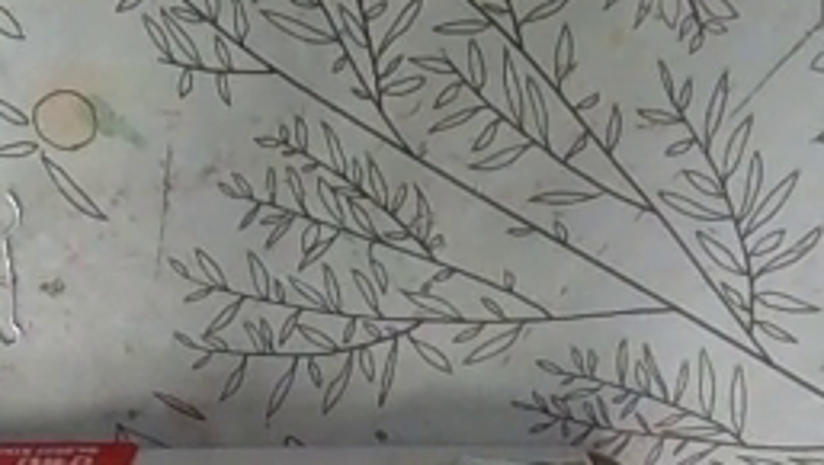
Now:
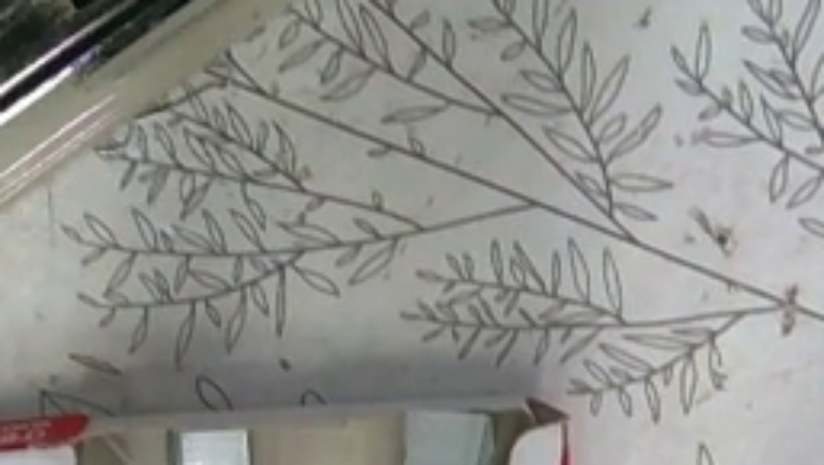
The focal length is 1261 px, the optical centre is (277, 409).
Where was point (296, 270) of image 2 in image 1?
[411, 341]
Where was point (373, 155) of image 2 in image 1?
[513, 234]
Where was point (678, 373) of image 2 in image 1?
out of view
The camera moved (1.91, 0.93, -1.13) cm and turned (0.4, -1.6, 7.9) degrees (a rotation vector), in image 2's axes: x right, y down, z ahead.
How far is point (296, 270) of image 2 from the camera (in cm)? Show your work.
Match in image 1: (411, 341)
Lens distortion: small
Corrected for the turn = (411, 341) rotated by (-0.4, 1.6, -7.9) degrees = (436, 329)
Disparity in x = 436 - 296 = 140 px
Pixels from centre = 436 - 277 = 159 px
Depth = (focal length · move right - pixels from centre · move ahead) / disparity = (1261 · 1.91 - 159 · (-1.13)) / 140 = (2408.51 - (-179.67)) / 140 = 2588.18 / 140 = 18.5 cm
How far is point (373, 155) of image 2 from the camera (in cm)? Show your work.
Match in image 1: (513, 234)
Lens distortion: small
Corrected for the turn = (513, 234) rotated by (-0.4, 1.6, -7.9) degrees = (523, 209)
Disparity in x = 523 - 373 = 150 px
Pixels from centre = 523 - 277 = 246 px
Depth = (focal length · move right - pixels from centre · move ahead) / disparity = (1261 · 1.91 - 246 · (-1.13)) / 150 = (2408.51 - (-277.98)) / 150 = 2686.49 / 150 = 17.9 cm
